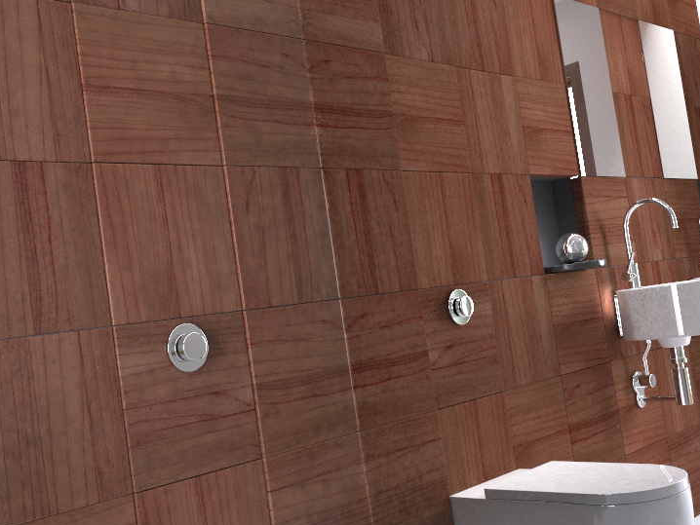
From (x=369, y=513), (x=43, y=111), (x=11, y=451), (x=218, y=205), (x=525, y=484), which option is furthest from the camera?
(x=369, y=513)

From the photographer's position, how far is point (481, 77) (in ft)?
5.75

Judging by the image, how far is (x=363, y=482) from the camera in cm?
202

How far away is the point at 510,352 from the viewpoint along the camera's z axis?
174cm

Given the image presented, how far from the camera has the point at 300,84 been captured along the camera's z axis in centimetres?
207

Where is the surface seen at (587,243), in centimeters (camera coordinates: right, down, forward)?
(44, -4, 161)

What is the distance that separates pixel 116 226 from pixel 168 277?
15 cm

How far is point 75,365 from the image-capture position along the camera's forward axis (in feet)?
5.12

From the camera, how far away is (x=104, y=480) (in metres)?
1.57

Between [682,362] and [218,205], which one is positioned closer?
[682,362]

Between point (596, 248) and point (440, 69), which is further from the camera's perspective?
point (440, 69)

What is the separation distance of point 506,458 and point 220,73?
1019 mm

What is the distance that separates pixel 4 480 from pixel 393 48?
1.18 metres

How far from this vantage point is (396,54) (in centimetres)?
190

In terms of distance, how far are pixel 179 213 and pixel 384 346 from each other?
1.83ft

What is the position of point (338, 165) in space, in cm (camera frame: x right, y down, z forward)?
(-3, -23, 204)

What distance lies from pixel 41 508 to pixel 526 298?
0.98m

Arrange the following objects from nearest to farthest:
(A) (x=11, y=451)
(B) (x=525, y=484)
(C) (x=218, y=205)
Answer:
(A) (x=11, y=451) < (B) (x=525, y=484) < (C) (x=218, y=205)

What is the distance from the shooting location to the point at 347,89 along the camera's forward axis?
6.59ft

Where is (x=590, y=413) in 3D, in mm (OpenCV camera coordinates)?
(446, 281, 1628)

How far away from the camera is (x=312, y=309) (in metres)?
1.99

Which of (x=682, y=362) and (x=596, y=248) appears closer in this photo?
(x=682, y=362)

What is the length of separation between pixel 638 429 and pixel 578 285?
0.91 ft
